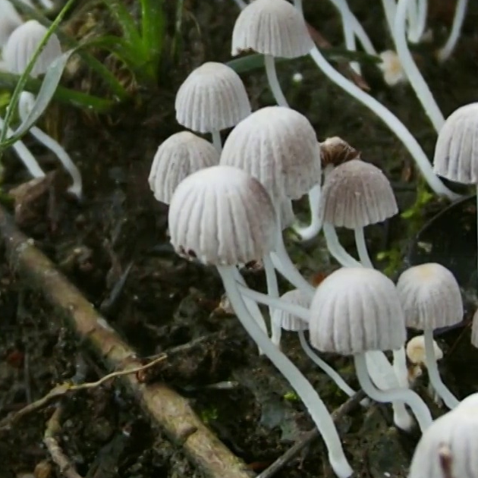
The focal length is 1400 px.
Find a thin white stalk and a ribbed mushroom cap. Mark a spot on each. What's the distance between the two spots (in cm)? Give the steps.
Thin white stalk: at (290, 378), depth ≈ 14.7 cm
Ribbed mushroom cap: at (221, 218), depth ≈ 13.2 cm
Offset across the image ≈ 2.0 cm
Depth offset = 14.7 − 13.2 = 1.5 cm
Distance = √(offset across the image² + depth offset²) = √(2.0² + 1.5²) = 2.5 cm
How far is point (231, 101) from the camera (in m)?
0.158
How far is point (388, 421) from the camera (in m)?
0.157
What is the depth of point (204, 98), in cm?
15.7
